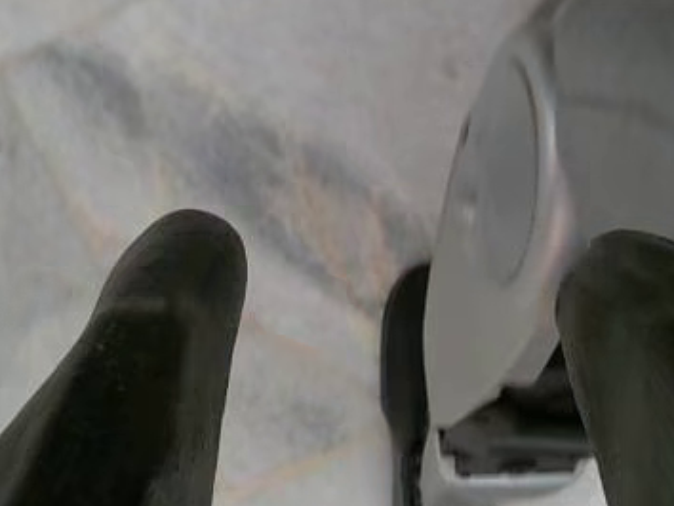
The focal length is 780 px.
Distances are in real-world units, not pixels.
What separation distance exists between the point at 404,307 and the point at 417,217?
62 mm

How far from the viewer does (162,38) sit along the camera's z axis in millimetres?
520

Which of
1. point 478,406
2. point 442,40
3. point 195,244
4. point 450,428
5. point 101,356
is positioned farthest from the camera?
point 442,40

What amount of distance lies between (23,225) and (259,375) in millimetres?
189

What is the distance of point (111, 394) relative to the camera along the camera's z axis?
63 mm

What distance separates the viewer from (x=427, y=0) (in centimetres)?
51.4

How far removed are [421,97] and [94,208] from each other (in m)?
0.23

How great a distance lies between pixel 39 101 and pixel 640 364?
515mm

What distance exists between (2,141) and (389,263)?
0.27 metres

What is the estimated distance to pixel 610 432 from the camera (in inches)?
3.37

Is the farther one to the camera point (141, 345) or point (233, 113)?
point (233, 113)

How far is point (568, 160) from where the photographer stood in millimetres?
166

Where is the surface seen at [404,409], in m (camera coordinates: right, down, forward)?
(0.042, 0.100, 0.493)

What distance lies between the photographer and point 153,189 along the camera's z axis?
0.52 m

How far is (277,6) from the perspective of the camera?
1.698ft

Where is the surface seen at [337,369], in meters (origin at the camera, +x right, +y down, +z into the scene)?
(0.000, 0.079, 0.523)

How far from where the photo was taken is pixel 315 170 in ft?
1.71

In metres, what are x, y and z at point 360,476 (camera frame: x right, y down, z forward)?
(0.015, 0.150, 0.524)

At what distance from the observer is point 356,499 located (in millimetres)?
524

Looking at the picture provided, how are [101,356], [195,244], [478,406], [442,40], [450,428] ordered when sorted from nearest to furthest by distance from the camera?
[101,356]
[195,244]
[478,406]
[450,428]
[442,40]

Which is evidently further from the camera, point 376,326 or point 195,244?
point 376,326

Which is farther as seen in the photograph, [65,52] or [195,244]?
[65,52]

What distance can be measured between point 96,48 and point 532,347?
0.42m
